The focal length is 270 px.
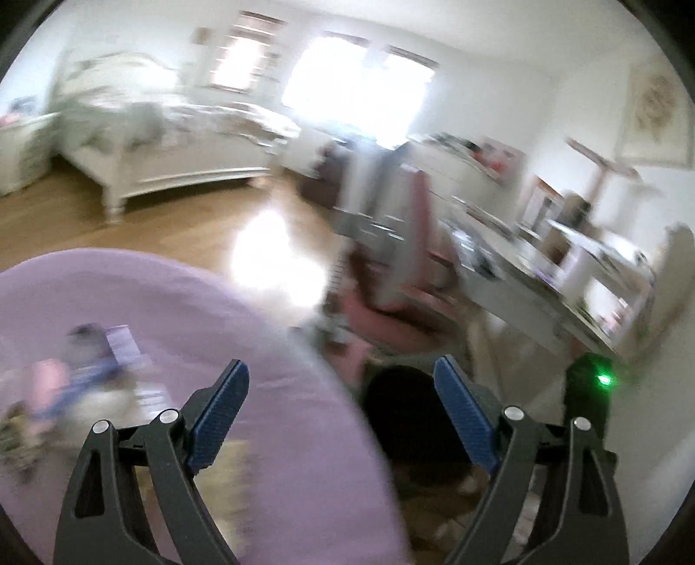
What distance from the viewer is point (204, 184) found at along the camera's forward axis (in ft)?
6.772

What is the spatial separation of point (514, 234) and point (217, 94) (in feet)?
13.657

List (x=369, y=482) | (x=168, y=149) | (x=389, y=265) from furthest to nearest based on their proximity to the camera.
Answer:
(x=168, y=149), (x=389, y=265), (x=369, y=482)

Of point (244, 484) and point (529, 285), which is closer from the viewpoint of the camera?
point (244, 484)

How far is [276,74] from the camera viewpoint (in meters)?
2.961

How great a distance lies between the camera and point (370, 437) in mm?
240

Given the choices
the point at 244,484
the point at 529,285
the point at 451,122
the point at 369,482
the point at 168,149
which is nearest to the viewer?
the point at 244,484

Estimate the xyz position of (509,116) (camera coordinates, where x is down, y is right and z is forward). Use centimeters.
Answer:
(-187.9, 180.7, 200.6)

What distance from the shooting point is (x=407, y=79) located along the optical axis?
257.8 centimetres

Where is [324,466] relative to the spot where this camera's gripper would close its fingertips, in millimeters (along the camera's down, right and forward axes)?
(118, -15, 65)

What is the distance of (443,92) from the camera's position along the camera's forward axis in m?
2.416

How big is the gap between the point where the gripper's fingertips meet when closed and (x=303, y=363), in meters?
0.166

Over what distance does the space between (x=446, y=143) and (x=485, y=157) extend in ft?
1.772

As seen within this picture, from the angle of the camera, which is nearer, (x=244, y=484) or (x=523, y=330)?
(x=244, y=484)

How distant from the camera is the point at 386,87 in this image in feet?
8.969

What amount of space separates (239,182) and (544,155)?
2930 mm

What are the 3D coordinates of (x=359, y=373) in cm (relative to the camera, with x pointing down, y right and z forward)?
(29.4, 6.1, 92.9)

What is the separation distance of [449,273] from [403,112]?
9.100 ft

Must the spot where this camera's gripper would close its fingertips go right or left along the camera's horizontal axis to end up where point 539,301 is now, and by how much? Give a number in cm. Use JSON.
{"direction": "right", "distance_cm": 38.8}

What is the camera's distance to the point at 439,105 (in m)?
2.494

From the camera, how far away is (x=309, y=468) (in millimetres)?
190

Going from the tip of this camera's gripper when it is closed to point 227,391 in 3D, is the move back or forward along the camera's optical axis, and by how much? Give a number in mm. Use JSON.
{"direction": "back", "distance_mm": 44}

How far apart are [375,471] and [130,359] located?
0.841 feet

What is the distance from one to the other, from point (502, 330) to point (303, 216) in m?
1.873

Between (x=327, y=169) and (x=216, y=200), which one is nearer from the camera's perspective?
(x=216, y=200)

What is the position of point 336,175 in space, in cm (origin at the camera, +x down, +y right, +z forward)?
(-122.1, -5.8, 266.4)

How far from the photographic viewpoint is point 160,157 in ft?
3.948
